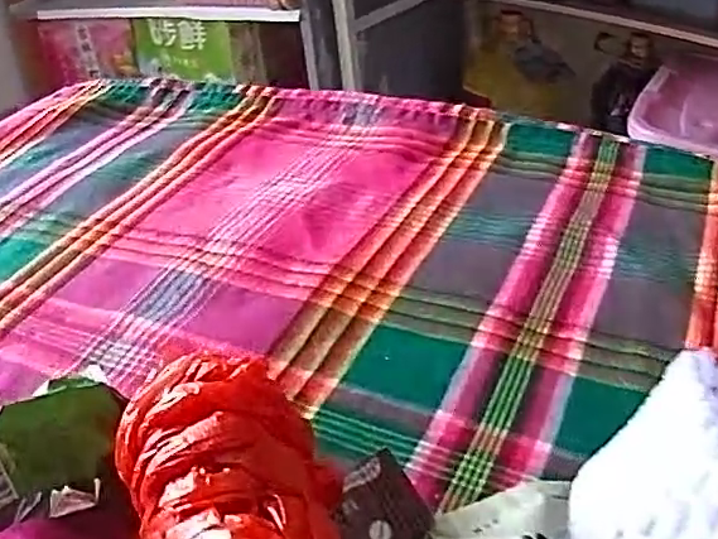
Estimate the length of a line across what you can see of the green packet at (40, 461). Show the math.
Actual size ≈ 3.7 cm
Opposite edges: (9, 403), (68, 513)
Size in the image = sqrt((68 - 9)^2 + (513 - 403)^2) = 125 px
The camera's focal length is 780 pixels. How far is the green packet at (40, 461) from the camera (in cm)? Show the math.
Distance = focal length * actual size / size in the image = 780 * 3.7 / 125 = 23.1 cm
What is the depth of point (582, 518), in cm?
16.9
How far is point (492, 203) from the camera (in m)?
0.339
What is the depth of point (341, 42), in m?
0.971
